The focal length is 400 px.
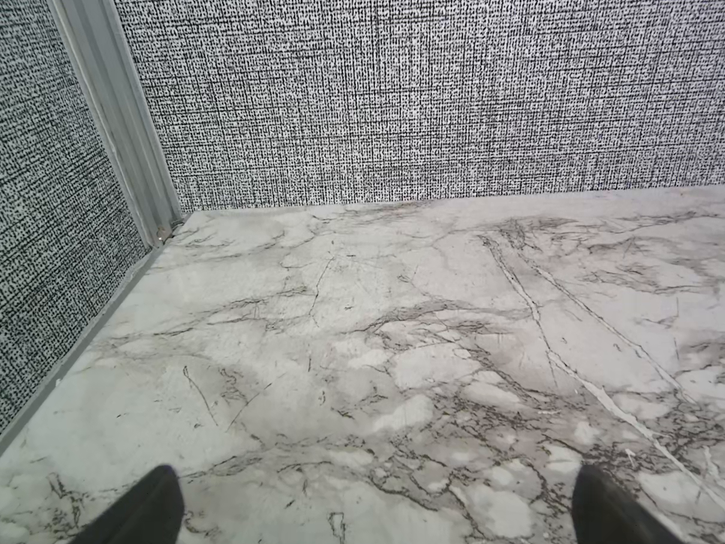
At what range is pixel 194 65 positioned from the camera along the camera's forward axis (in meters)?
0.447

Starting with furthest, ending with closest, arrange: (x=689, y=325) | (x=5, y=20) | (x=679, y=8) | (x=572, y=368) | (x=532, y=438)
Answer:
(x=679, y=8)
(x=5, y=20)
(x=689, y=325)
(x=572, y=368)
(x=532, y=438)

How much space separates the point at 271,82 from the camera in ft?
1.493

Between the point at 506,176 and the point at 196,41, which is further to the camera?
the point at 506,176

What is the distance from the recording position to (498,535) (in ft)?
0.642

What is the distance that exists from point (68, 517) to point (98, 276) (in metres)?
0.273

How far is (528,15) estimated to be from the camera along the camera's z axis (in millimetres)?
417

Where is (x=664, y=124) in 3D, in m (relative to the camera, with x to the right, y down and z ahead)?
(0.359, -0.165, 0.466)

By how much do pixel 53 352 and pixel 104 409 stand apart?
0.152 meters

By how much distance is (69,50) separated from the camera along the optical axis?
40.2 centimetres

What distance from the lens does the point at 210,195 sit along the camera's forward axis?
521 mm

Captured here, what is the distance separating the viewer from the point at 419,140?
19.14 inches

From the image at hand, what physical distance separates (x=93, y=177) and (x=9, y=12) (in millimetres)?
144

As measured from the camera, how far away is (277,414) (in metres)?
0.260

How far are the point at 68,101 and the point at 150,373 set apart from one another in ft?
0.939

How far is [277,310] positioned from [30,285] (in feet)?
0.720

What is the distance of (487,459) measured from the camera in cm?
22.5

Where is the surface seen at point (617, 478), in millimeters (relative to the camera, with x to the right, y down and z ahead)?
(134, 101, 211)

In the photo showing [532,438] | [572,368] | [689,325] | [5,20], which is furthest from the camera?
[5,20]

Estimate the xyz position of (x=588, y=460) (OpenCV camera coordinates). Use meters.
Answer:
(0.124, 0.096, 0.220)

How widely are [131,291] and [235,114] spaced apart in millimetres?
223

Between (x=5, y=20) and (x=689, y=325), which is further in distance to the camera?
(x=5, y=20)

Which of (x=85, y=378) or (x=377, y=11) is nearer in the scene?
(x=85, y=378)
